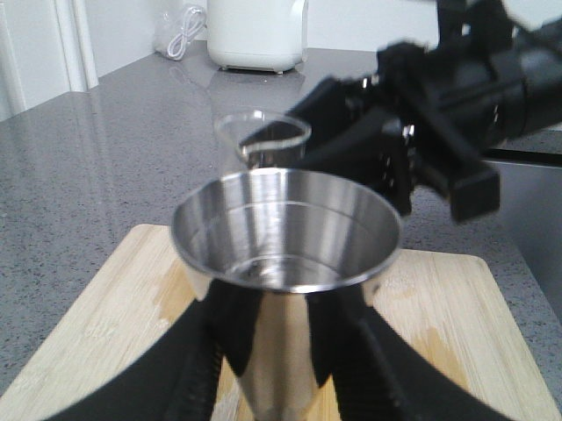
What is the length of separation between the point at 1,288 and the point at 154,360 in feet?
0.963

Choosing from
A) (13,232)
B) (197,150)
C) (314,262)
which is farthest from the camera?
(197,150)

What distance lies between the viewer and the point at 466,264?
32.7 centimetres

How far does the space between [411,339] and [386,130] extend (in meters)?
0.137

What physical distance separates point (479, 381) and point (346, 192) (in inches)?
7.41

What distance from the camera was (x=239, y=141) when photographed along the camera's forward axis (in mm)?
212

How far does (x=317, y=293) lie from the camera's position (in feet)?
0.233

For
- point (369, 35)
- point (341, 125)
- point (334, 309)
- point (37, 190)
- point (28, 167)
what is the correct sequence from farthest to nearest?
point (369, 35)
point (28, 167)
point (37, 190)
point (341, 125)
point (334, 309)

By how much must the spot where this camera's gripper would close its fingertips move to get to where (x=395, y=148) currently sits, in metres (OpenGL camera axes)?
(0.052, 0.053, -0.079)

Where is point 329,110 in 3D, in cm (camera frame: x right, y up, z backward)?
(2.8, 4.9, -25.4)

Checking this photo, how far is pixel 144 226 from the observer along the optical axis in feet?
1.163

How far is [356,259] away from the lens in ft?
0.346

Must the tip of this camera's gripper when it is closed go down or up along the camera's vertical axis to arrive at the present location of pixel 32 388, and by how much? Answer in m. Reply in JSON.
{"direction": "down", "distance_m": 0.065}

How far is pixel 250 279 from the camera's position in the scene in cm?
11.3

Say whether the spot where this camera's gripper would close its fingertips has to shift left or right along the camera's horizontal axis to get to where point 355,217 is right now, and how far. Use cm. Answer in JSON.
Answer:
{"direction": "right", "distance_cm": 1.8}

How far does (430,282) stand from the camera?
0.306m

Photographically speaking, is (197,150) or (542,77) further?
(197,150)

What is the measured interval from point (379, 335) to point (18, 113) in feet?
2.283

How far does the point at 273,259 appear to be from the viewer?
4.52 inches

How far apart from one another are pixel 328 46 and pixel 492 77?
3.338ft

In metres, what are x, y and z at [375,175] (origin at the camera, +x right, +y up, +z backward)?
(0.046, 0.008, -0.213)

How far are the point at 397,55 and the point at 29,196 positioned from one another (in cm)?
37.3

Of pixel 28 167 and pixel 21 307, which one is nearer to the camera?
pixel 21 307

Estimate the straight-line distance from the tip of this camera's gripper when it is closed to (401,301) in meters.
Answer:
0.194

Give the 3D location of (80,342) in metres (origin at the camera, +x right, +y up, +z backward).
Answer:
(-0.113, -0.084, -0.247)

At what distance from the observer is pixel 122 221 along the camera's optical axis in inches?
15.48

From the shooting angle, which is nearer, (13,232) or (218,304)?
(218,304)
